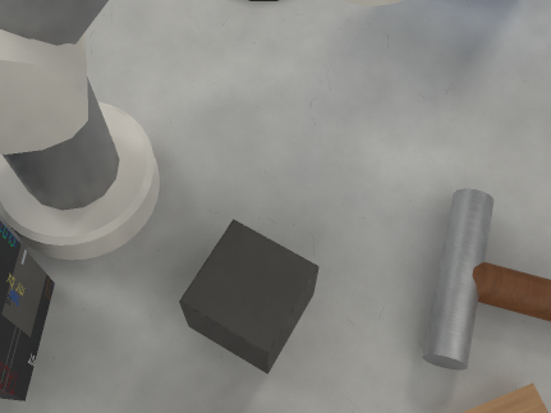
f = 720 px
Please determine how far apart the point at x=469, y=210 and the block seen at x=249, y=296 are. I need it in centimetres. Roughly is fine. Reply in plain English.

The Euclidean distance from the point at x=469, y=210 to the block seen at x=249, y=296 measures 16 cm.

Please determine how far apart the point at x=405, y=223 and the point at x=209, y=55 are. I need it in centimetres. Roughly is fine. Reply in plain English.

The Euclidean distance from the point at x=405, y=223 to the point at x=209, y=55 measures 19 cm.

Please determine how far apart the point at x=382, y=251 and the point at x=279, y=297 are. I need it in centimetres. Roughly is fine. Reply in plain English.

The Euclidean distance from the point at x=382, y=251 to the point at x=279, y=297 measures 10 cm.

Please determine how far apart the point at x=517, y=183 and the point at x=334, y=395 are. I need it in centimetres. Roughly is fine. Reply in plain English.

The Euclidean distance from the point at x=517, y=183 to the point at x=334, y=395 measures 19 cm.

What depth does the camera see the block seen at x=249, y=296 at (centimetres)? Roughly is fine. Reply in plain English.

The picture puts the block seen at x=249, y=296 at a depth of 40 cm.

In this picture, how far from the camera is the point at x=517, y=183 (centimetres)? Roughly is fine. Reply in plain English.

Relative to the camera, the point at x=517, y=183 sits at a depth of 49 cm.

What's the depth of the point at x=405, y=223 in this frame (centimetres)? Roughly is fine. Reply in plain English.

The camera depth at the point at x=405, y=223 is 48 cm.

